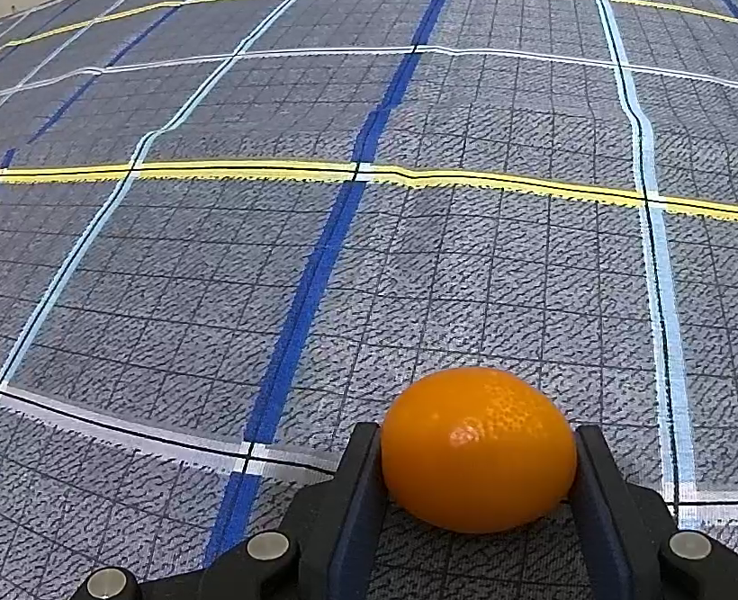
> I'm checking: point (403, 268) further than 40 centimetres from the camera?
Nope
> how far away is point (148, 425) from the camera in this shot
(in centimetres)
It's about 14.3 centimetres away.
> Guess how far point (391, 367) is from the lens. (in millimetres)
Around 144 millimetres.
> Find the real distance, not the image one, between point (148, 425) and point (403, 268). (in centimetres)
Approximately 8.7 centimetres.
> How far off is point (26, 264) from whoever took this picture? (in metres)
0.197 metres.
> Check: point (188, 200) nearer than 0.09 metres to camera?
Nope
